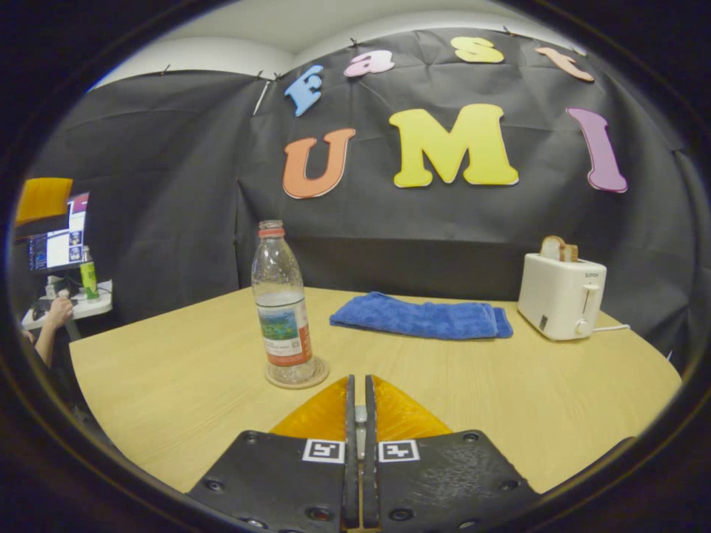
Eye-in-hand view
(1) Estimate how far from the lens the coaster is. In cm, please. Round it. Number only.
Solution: 31
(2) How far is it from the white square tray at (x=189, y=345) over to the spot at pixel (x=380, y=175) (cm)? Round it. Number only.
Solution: not in the image
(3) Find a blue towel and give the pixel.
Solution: (x=421, y=317)
